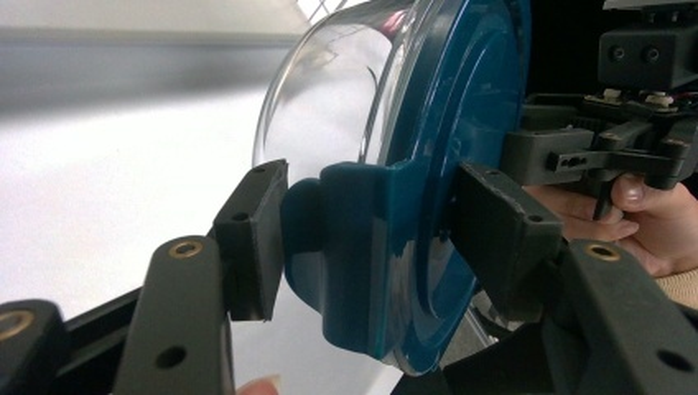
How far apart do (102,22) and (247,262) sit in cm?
22.3

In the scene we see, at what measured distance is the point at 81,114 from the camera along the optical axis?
199 mm

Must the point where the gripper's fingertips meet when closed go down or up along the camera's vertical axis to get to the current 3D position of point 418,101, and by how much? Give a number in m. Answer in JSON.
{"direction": "up", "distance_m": 0.020}

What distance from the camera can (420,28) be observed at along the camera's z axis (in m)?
0.096

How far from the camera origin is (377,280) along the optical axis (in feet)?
0.307

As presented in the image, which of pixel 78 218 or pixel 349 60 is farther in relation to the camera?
pixel 78 218

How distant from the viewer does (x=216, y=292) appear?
6.4cm

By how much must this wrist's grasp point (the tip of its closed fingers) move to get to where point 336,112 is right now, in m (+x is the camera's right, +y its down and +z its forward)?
(-0.009, -0.023, 0.010)

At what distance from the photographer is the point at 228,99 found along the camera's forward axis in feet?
0.891

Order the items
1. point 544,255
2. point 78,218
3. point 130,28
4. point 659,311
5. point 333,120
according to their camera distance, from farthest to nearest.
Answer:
point 130,28 → point 78,218 → point 333,120 → point 544,255 → point 659,311

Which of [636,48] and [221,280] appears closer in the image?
[221,280]

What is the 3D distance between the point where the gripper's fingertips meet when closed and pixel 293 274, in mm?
37

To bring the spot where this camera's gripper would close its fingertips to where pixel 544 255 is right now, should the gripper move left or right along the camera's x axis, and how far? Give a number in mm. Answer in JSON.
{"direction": "right", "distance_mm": 39}

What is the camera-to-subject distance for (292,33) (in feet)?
1.124

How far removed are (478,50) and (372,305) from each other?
8.4 cm

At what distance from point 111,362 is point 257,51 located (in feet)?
0.992

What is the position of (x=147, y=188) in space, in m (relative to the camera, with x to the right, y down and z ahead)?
(-0.116, -0.005, 0.204)

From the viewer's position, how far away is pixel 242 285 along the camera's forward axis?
0.271 ft

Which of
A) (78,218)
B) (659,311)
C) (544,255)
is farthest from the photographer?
(78,218)

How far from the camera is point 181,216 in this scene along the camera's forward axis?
20.9 cm

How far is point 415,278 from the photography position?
110 mm

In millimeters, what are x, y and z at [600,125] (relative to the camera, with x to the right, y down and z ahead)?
(141, -41, 200)

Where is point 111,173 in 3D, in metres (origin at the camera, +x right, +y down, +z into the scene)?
(-0.131, -0.013, 0.195)

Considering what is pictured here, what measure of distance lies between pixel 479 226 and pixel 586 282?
3.5 cm

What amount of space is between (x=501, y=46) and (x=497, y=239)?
0.084m

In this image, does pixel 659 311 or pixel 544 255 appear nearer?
pixel 659 311

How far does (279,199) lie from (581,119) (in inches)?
7.81
